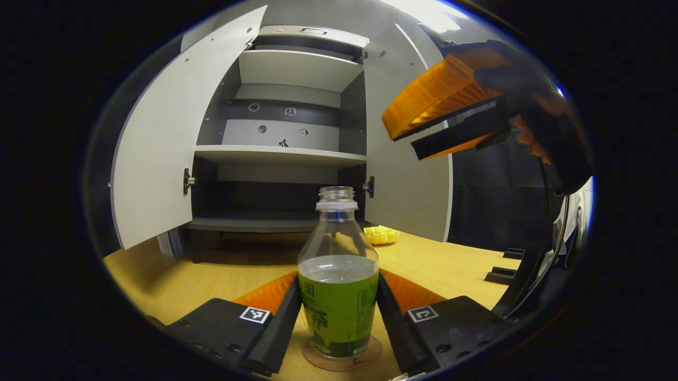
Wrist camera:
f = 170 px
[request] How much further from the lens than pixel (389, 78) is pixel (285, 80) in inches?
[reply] 9.4 inches
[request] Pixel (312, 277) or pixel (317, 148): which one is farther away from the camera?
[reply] Pixel (317, 148)
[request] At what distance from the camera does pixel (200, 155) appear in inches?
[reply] 13.1 inches
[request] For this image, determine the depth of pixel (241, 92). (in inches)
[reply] 21.6 inches
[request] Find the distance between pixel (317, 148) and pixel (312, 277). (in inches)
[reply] 25.9 inches
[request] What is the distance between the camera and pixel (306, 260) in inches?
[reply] 4.3 inches
